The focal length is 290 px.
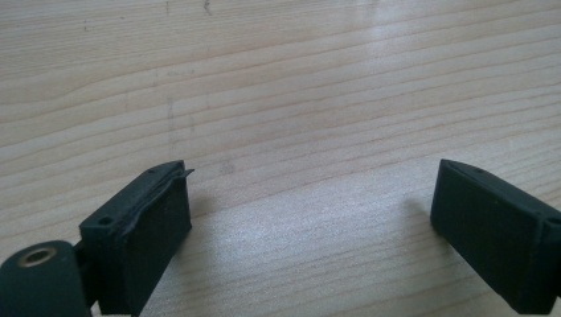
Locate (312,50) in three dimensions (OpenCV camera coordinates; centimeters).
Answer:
(1.6, -5.4, 14.2)

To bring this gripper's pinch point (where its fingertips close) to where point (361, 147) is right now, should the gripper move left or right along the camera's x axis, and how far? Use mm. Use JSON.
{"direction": "right", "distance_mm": 24}

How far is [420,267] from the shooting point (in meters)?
0.098

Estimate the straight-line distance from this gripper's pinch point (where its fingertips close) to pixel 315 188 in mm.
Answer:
6

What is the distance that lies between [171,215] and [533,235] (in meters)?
0.085

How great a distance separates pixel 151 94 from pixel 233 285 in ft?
0.300

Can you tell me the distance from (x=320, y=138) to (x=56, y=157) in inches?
4.32

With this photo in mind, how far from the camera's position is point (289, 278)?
0.097m

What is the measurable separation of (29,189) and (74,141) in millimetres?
24

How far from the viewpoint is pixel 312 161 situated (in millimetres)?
116

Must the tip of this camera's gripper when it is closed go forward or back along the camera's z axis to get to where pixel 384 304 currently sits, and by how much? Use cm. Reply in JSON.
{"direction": "back", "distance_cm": 2.0}

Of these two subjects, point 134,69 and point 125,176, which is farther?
point 134,69

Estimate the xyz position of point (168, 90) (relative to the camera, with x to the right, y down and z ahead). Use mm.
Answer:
(-52, -32, 132)

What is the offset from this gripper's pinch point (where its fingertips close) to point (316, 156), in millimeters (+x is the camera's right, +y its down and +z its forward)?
(5, -8, 3)

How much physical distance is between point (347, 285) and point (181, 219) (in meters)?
0.058

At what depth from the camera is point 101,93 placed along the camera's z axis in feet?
0.433

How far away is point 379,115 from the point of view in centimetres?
12.5

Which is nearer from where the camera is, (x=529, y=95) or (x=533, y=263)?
(x=533, y=263)

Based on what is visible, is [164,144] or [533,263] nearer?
[533,263]

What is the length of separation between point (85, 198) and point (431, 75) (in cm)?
15.8

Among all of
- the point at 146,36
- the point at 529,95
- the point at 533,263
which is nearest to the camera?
the point at 533,263

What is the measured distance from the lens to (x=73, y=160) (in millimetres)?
117

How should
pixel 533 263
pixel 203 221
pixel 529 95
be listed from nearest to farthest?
pixel 533 263 < pixel 203 221 < pixel 529 95

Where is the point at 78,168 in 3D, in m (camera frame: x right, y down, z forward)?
(-0.082, 0.004, 0.115)

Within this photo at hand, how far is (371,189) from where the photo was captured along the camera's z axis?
0.363ft

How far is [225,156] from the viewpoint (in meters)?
0.117

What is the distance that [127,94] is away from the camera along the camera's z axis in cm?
13.2
